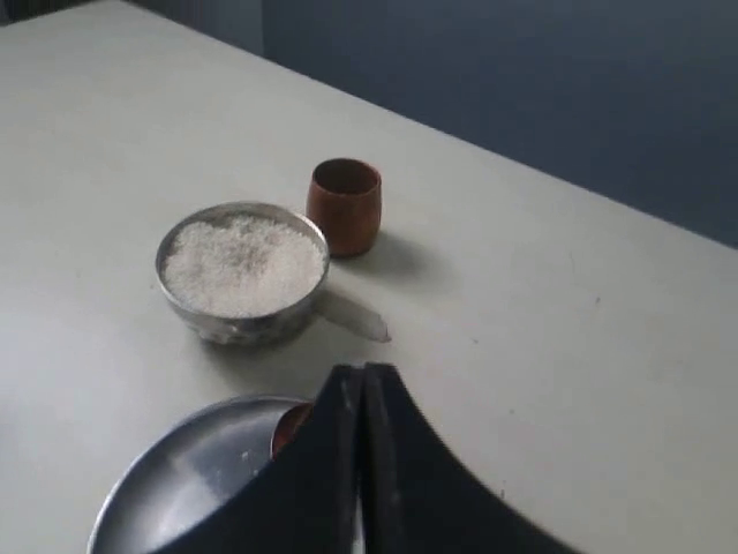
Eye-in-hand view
How far away from the viewer does the cup sit? In m, please.
Answer: 0.526 m
I'm wondering whether the cup is less wide than 0.1 m. Write 1 for yes and 0 for no.
Answer: 1
Depth estimate for the bowl at pixel 283,323, please. In m, please.
Answer: 0.438 m
